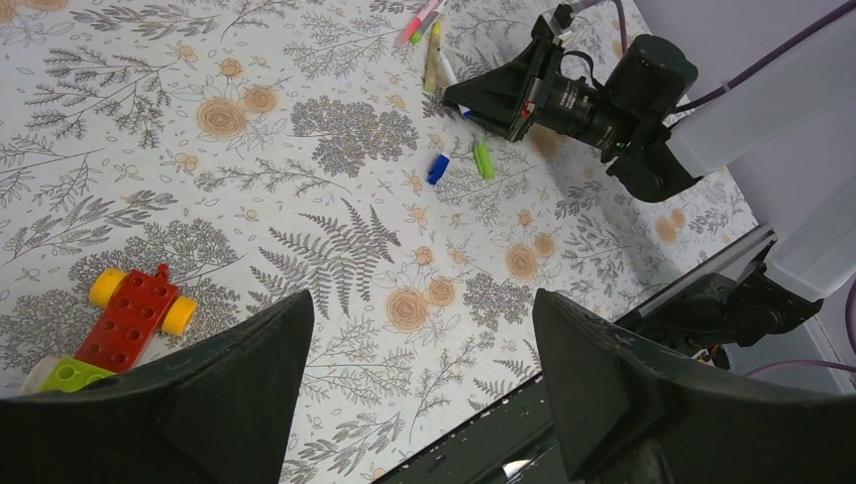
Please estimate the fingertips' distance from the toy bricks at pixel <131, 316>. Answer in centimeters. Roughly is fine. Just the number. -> 24
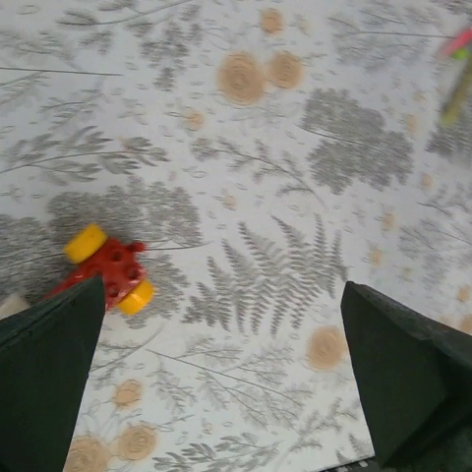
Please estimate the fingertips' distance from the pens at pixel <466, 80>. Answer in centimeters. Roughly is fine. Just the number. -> 41
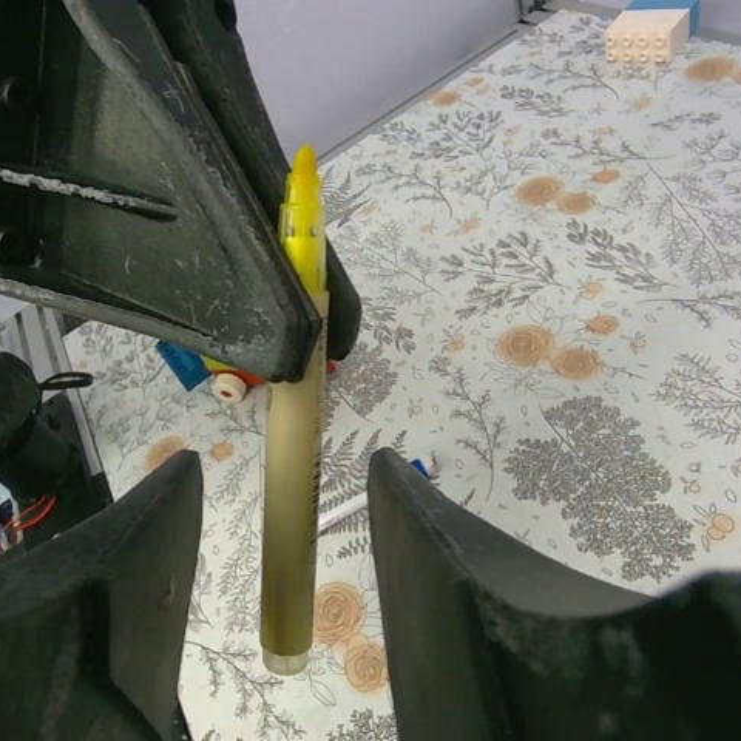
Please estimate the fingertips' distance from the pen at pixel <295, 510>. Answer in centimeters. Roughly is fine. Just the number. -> 2
